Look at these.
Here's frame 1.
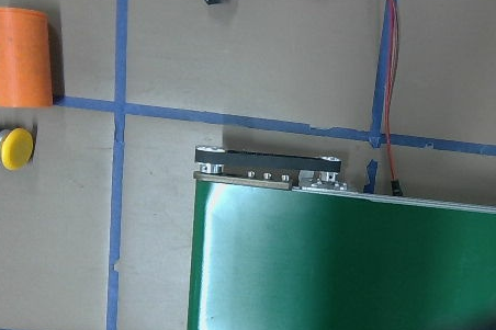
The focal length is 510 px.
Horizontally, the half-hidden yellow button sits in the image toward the left.
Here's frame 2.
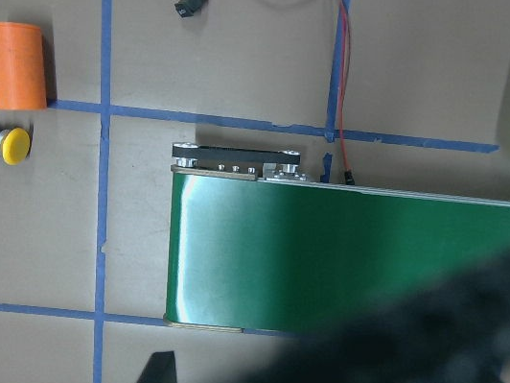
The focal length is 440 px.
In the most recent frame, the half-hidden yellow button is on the left.
